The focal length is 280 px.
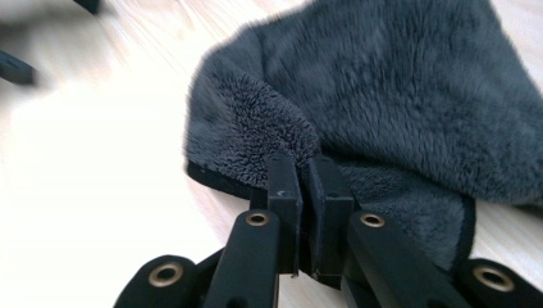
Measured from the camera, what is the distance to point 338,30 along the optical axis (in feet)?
0.460

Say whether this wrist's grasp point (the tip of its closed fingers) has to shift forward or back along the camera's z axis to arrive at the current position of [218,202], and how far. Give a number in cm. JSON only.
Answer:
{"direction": "forward", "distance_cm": 4.1}

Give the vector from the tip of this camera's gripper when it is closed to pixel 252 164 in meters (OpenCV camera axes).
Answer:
(-0.016, -0.002, 0.004)

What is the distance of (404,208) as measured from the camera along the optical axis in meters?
0.098

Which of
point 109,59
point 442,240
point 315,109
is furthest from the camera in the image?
point 109,59

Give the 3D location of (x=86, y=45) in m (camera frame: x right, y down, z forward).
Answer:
(-0.161, -0.094, 0.240)

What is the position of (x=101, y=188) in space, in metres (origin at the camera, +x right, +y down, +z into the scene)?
(-0.099, 0.020, 0.162)

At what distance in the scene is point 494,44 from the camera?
112 millimetres

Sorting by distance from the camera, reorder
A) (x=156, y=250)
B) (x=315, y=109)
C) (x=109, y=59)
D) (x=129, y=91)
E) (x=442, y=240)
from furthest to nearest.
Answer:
(x=109, y=59)
(x=129, y=91)
(x=156, y=250)
(x=315, y=109)
(x=442, y=240)

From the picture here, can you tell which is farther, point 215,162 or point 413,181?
point 215,162

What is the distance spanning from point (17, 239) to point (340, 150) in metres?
0.173

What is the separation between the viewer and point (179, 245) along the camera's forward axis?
0.141 meters

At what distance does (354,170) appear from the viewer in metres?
0.109

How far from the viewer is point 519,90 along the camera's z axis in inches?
4.79

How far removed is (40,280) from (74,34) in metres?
0.216

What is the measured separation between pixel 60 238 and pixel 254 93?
0.422 ft

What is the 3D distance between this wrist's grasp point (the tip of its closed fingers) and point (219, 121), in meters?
0.044

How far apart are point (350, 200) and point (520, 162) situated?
0.088 metres

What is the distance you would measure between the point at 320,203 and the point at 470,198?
0.064m

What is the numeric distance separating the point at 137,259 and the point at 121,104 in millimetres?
114

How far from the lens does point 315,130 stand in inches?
4.44

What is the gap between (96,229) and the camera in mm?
148

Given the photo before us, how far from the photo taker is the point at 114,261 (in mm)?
139

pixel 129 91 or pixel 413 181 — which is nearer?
pixel 413 181

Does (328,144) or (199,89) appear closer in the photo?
(328,144)

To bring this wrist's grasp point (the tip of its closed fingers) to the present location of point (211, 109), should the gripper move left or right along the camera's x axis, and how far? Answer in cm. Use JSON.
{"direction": "left", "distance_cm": 3.8}

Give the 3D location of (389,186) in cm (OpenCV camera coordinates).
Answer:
(4.4, 1.2, 10.3)
